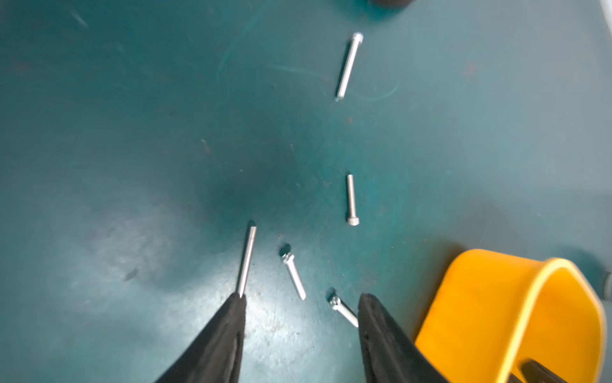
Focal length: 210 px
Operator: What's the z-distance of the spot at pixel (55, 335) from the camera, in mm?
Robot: 103 mm
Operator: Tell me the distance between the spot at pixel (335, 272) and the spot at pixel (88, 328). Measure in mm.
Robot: 141 mm
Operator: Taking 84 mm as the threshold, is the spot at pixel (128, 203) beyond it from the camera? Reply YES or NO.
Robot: YES
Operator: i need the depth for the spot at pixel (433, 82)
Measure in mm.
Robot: 188 mm
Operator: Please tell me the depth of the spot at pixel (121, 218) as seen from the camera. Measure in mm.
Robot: 110 mm
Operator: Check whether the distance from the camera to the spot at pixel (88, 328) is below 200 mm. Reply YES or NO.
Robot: YES
